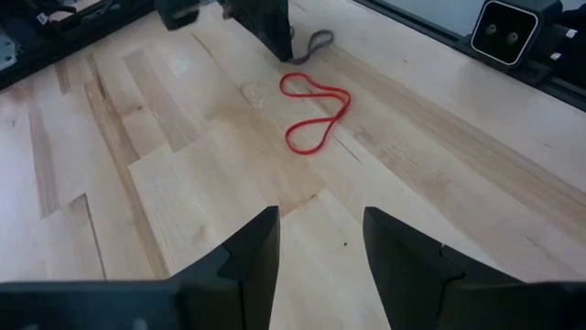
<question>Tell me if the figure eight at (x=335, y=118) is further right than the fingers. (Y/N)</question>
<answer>Y.</answer>
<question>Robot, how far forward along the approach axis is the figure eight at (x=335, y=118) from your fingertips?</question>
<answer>17 centimeters.</answer>
